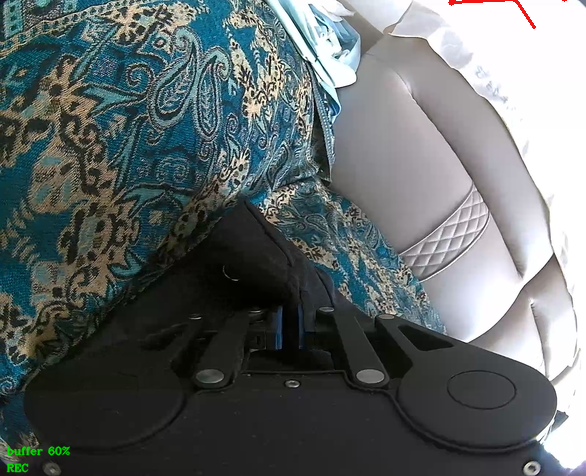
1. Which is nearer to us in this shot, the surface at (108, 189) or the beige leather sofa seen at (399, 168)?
The surface at (108, 189)
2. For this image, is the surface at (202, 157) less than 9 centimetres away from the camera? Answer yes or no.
No
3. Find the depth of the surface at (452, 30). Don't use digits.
Thirty-nine centimetres
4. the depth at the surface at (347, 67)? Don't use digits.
Forty-two centimetres
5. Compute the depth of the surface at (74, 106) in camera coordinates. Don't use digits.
Eight centimetres
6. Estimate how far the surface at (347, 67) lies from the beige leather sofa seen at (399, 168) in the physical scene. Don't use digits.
Twenty-one centimetres
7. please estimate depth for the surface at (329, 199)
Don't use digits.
Forty-six centimetres
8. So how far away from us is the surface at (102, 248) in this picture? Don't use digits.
Twelve centimetres
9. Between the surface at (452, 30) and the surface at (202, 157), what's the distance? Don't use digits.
Fifty-nine centimetres
